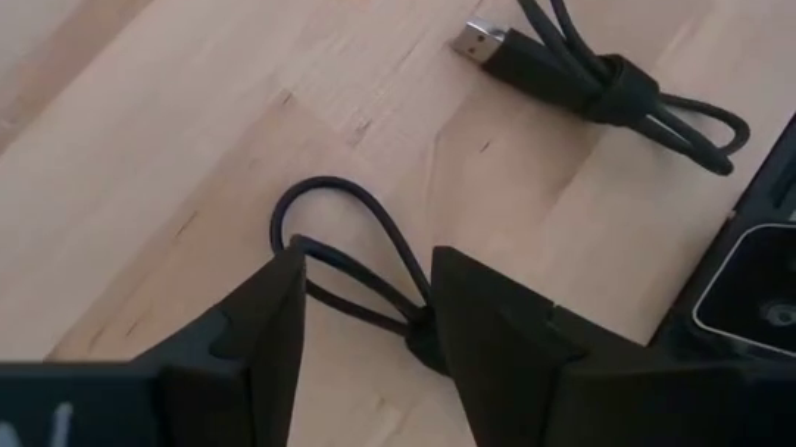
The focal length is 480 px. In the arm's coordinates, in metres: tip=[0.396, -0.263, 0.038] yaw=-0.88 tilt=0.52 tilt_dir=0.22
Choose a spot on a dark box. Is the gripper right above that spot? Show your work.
Dark box: pixel (752, 272)
Spot straight below the gripper: (339, 265)
Error right in the picture ~ 0.128 m
Error up in the picture ~ -0.004 m
Picture right, in the arm's axes = (cos(yaw), sin(yaw)) = (cos(-0.88), sin(-0.88)) = (0.637, -0.771)
Picture up, in the arm's axes = (-sin(yaw), cos(yaw)) = (0.771, 0.637)
Move = error right * picture right + error up * picture up = 0.128 * (0.637, -0.771) + (-0.004) * (0.771, 0.637) = (0.078, -0.101) m
Goal = tip + move = (0.396, -0.263) + (0.078, -0.101) = (0.474, -0.364) m
Distance to move = sqrt(0.078**2 + (-0.101)**2) = 0.128 m
Lined up (within 0.02 m)? 0.128 >= 0.02, so no
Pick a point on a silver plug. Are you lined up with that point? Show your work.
Silver plug: pixel (484, 40)
Spot straight below the gripper: (339, 265)
Error right in the picture ~ 0.046 m
Error up in the picture ~ 0.068 m
Picture right, in the arm's axes = (cos(yaw), sin(yaw)) = (cos(-0.88), sin(-0.88)) = (0.637, -0.771)
Picture up, in the arm's axes = (-sin(yaw), cos(yaw)) = (0.771, 0.637)
Move = error right * picture right + error up * picture up = 0.046 * (0.637, -0.771) + 0.068 * (0.771, 0.637) = (0.082, 0.008) m
Goal = tip + move = (0.396, -0.263) + (0.082, 0.008) = (0.478, -0.255) m
Distance to move = sqrt(0.082**2 + 0.008**2) = 0.082 m
Lined up (within 0.02 m)? 0.082 >= 0.02, so no
